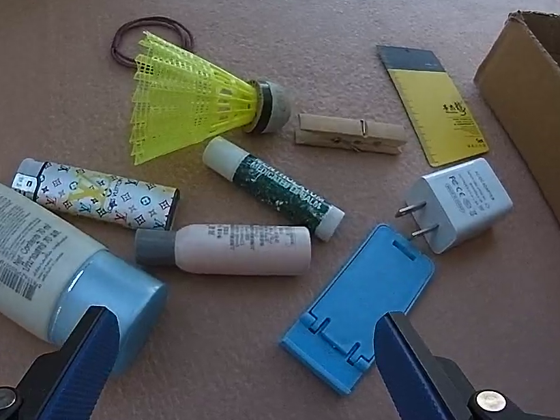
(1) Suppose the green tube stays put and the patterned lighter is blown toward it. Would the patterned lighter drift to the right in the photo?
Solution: yes
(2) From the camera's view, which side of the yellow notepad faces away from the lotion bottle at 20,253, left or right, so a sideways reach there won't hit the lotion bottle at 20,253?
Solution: right
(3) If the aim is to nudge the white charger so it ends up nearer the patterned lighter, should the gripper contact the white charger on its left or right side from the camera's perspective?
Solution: right
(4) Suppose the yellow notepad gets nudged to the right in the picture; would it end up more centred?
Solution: no
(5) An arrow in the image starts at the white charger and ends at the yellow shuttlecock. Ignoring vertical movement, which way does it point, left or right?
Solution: left
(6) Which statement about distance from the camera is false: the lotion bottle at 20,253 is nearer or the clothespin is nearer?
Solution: the clothespin is nearer
